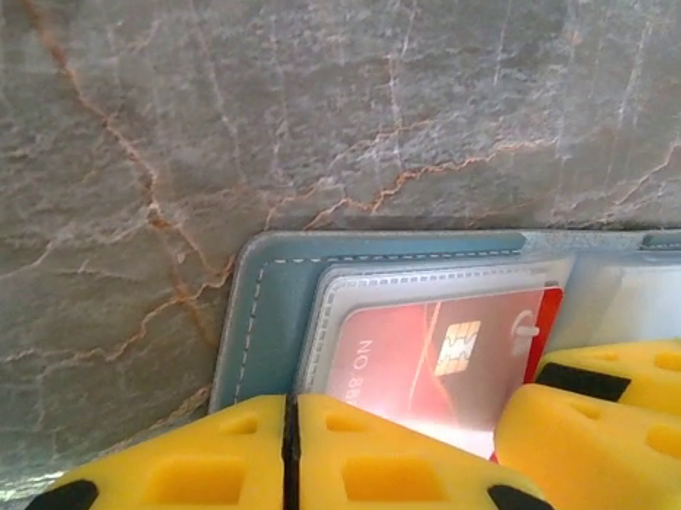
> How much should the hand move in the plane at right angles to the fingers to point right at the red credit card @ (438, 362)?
right 2.6 centimetres / up 0.3 centimetres
